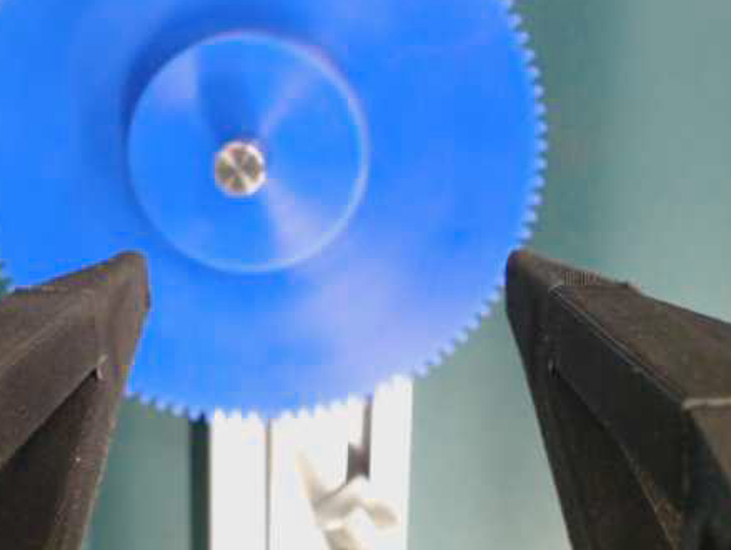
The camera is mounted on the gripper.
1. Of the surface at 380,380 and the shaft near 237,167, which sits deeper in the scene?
The surface at 380,380
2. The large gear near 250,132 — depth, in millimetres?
268 millimetres
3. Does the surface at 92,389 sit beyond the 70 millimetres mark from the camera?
Yes
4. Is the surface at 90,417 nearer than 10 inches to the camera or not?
Yes
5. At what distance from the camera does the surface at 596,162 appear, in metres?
0.33 metres
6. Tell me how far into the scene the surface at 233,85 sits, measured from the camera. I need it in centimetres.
27 centimetres
